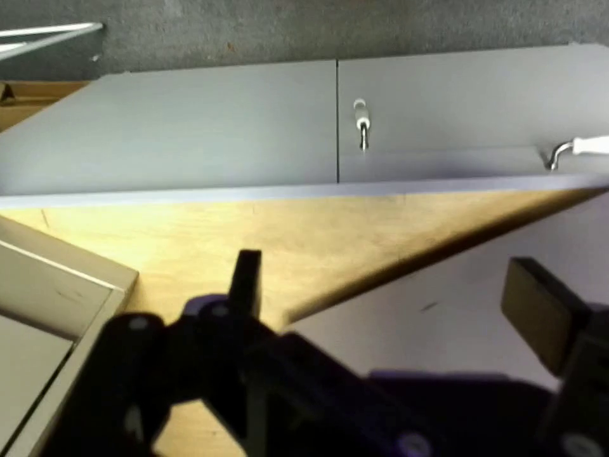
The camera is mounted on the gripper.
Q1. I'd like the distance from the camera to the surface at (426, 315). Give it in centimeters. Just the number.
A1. 43.6

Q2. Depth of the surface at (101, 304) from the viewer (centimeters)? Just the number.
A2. 50.0

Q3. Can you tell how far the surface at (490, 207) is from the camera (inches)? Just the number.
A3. 19.3

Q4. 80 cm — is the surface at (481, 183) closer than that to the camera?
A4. yep

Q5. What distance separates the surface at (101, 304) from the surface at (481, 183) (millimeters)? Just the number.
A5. 425

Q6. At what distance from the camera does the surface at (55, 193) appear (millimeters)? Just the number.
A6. 551

